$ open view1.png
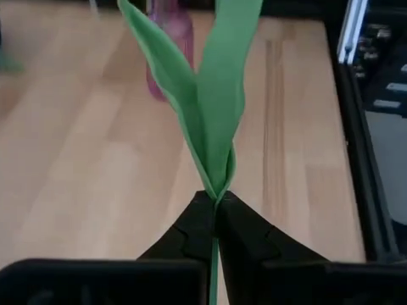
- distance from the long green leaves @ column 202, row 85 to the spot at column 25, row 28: 50.5 cm.
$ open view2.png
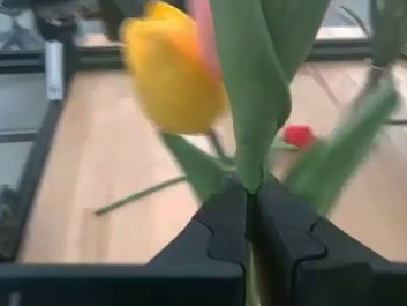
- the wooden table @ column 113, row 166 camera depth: 52.2 cm.
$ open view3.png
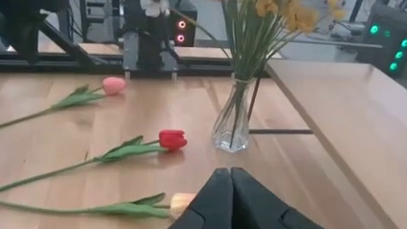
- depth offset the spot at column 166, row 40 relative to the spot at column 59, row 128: 19.2 cm.
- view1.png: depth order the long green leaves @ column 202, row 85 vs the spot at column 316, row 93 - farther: The spot at column 316, row 93.
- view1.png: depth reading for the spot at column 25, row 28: 45.6 cm.
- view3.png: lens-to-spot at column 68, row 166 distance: 44.9 cm.
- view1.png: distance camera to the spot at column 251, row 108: 36.8 cm.
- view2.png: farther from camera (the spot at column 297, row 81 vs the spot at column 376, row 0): The spot at column 297, row 81.
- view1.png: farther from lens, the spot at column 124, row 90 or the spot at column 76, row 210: The spot at column 124, row 90.
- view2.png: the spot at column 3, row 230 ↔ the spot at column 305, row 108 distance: 49.1 cm.
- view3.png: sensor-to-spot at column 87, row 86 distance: 65.1 cm.
